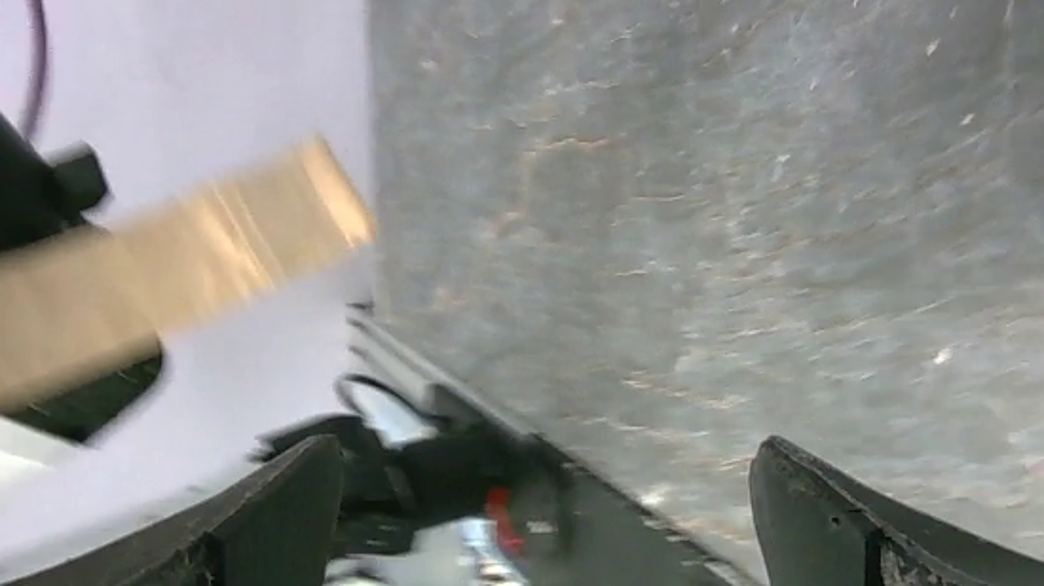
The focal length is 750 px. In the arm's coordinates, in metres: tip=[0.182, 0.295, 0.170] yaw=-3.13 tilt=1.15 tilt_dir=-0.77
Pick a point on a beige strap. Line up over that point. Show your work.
Beige strap: at (50, 315)
Going straight down, the gripper lands at: (970, 371)
Gap right in the image ≈ -0.089 m
Gap up in the image ≈ 0.026 m
Image right, in the arm's axes = (cos(yaw), sin(yaw)) = (cos(-3.13), sin(-3.13)) = (-1.000, -0.012)
Image up, in the arm's axes = (-sin(yaw), cos(yaw)) = (0.012, -1.000)
Move = gap right × image right + gap up × image up = -0.089 × (-1.000, -0.012) + 0.026 × (0.012, -1.000) = (0.089, -0.025) m
New position = tip + move = (0.182, 0.295) + (0.089, -0.025) = (0.271, 0.270) m
Distance to move = √(0.089² + (-0.025)²) = 0.092 m
Lined up already (within 0.02 m)? 0.092 ≥ 0.02, so no
